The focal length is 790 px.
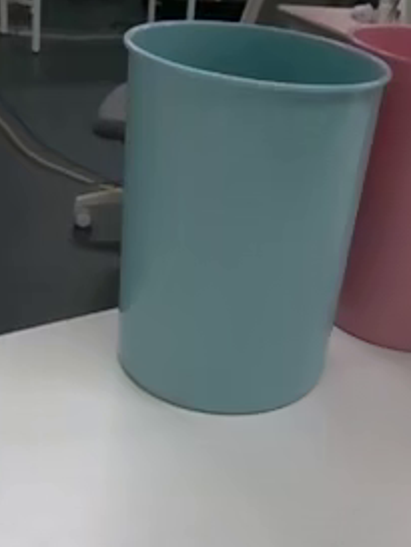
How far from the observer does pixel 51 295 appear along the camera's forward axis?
7.024 feet

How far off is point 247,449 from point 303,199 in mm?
143

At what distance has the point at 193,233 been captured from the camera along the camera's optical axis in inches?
16.16

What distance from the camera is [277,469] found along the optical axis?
16.79 inches

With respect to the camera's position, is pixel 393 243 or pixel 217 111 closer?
pixel 217 111

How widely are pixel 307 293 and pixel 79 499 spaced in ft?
0.52

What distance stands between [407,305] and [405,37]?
20.2cm

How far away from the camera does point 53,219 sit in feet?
8.40

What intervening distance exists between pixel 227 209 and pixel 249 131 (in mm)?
44

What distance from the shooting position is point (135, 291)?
1.490 feet

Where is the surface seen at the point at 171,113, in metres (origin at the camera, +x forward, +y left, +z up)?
(0.382, 0.016, 0.078)

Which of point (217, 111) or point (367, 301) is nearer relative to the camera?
point (217, 111)

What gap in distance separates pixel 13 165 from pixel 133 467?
2.66 m

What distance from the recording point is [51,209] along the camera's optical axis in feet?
8.65

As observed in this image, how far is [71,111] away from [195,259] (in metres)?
3.23

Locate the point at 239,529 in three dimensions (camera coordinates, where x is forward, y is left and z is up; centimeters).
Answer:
(38.6, -1.7, -12.4)

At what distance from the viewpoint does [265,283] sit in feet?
1.38

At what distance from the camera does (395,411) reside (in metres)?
0.48

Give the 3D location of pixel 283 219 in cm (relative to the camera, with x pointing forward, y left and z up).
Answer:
(40.3, -4.0, 2.8)

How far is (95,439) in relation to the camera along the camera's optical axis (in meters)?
0.43
